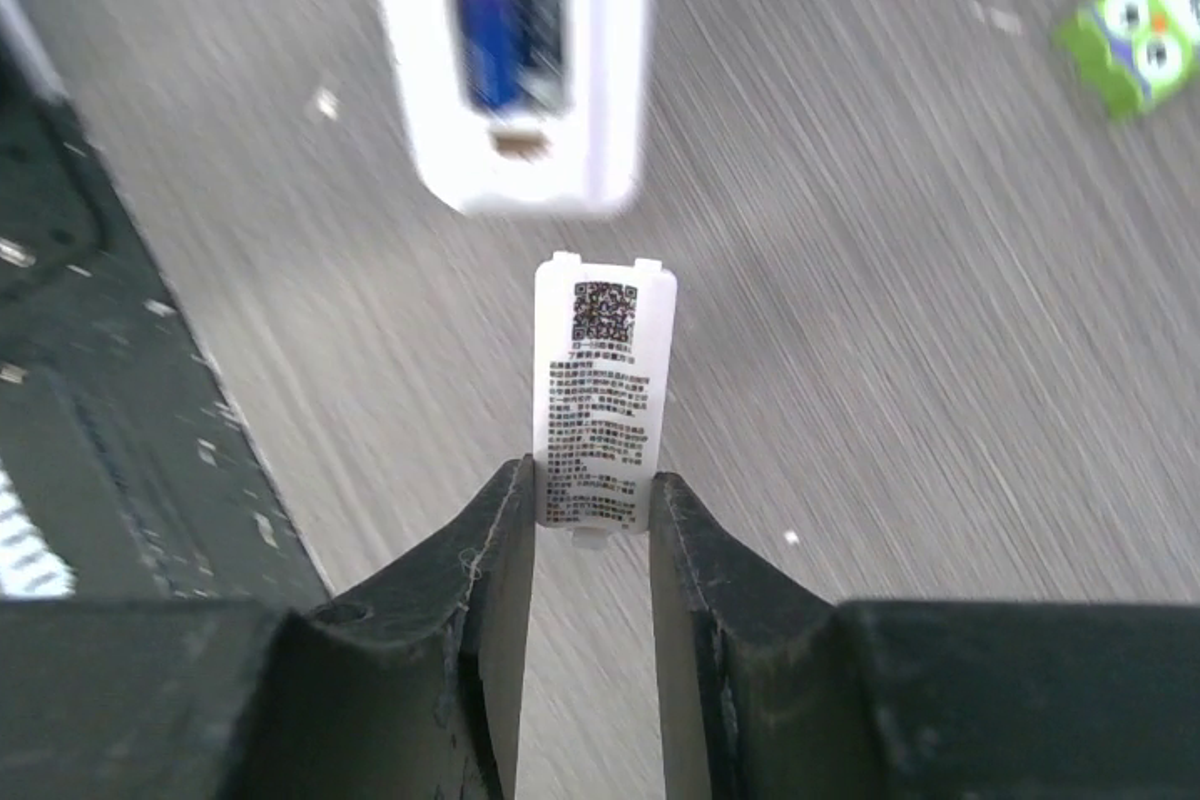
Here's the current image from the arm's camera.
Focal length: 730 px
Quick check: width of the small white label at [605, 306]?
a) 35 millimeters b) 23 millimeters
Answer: b) 23 millimeters
